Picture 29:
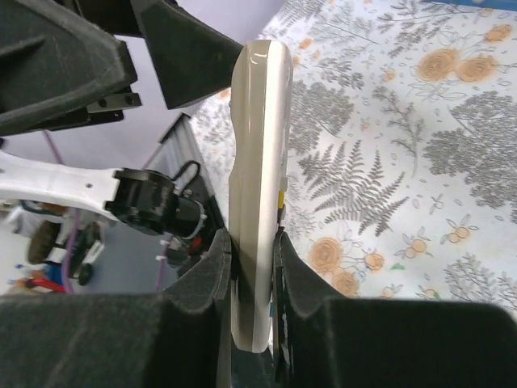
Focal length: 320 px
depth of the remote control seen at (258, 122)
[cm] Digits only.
11.1
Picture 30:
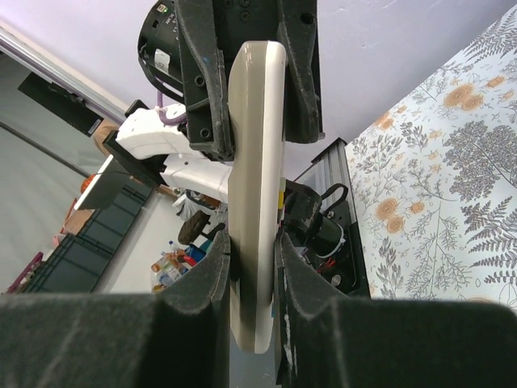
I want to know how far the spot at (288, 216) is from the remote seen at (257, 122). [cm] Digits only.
35.9
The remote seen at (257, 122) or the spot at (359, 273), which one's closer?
remote seen at (257, 122)
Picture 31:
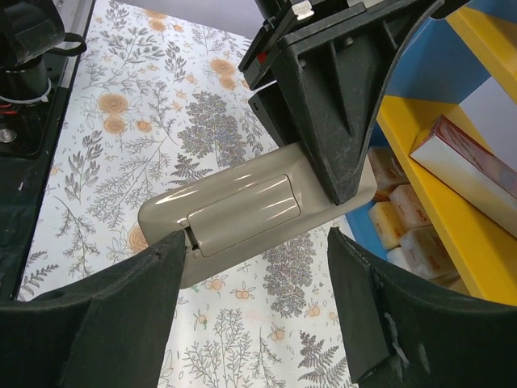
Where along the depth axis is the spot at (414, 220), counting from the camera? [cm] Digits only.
45.9
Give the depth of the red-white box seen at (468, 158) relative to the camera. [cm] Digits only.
36.4
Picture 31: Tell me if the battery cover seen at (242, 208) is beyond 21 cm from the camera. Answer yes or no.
no
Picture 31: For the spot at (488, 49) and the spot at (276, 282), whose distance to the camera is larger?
spot at (276, 282)
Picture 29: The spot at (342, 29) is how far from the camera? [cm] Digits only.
46.1
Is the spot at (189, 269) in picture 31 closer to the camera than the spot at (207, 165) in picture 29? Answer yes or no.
yes
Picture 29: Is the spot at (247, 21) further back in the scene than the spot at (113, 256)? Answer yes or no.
no
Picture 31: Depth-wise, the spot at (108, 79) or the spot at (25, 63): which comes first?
spot at (25, 63)
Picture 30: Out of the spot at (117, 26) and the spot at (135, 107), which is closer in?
spot at (135, 107)
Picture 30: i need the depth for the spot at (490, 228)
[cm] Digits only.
34.3
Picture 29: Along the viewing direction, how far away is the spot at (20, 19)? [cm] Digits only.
11.1
